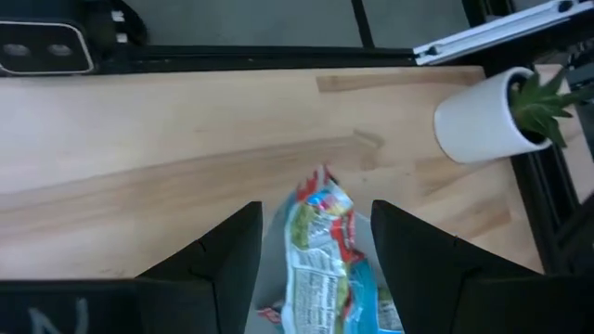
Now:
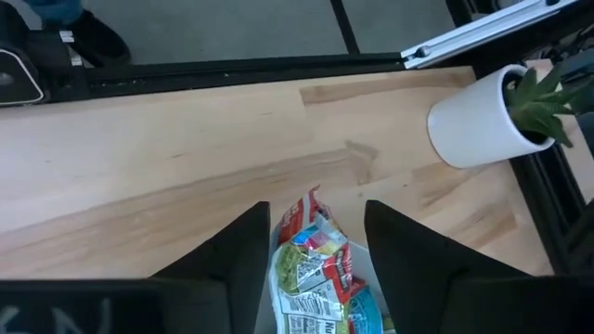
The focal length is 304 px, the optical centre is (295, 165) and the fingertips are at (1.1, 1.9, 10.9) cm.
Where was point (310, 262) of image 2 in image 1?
[320, 221]
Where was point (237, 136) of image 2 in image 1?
[256, 117]
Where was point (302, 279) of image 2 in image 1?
[312, 237]
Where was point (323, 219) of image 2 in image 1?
[334, 185]
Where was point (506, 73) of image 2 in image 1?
[511, 75]
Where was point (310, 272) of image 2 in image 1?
[319, 231]
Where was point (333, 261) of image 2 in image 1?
[339, 224]
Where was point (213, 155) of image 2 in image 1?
[232, 132]
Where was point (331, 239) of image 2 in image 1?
[340, 202]
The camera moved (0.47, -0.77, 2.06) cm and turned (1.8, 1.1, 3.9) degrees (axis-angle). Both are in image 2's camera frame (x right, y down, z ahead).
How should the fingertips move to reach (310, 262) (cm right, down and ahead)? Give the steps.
In image 1: (320, 221)
Lens distortion: small
With the camera's turn undone = (320, 221) rotated by (-1.8, -1.1, -3.9) degrees = (318, 229)
Parallax in y = 229 - 262 = -33 px
Pixels from centre = 229 - 165 = 64 px
Depth = (focal length * move down - pixels from centre * move ahead) / parallax = (304 * (-0.77) - 64 * 2.06) / (-33) = (-234.08 - 131.84) / (-33) = -365.92 / (-33) = 11.1 cm
Right of the camera = (x - centre x) * depth / focal length = (310 - 295) * 11.1 / 304 = 0.5 cm
Down from the camera = (y - centre y) * depth / focal length = (262 - 165) * 11.1 / 304 = 3.5 cm
From the fingertips = (right, down, depth) - fingertips = (0.5, 3.5, 11.1) - (1.1, 1.9, 10.9) = (-0.6, 1.6, 0.2) cm
Between the fingers? maybe
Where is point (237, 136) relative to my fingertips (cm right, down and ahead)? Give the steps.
In image 1: (256, 117)
Lens distortion: small, but the parallax is too slight for a reliable depth
Depth by eye ~ 21.4 cm
Right of the camera = (x - centre x) * depth / focal length = (237 - 295) * 21.4 / 304 = -4.1 cm
Down from the camera = (y - centre y) * depth / focal length = (136 - 165) * 21.4 / 304 = -2.0 cm
From the fingertips = (right, down, depth) - fingertips = (-4.1, -2.0, 21.4) - (1.1, 1.9, 10.9) = (-5.2, -3.9, 10.5) cm
Between the fingers? no
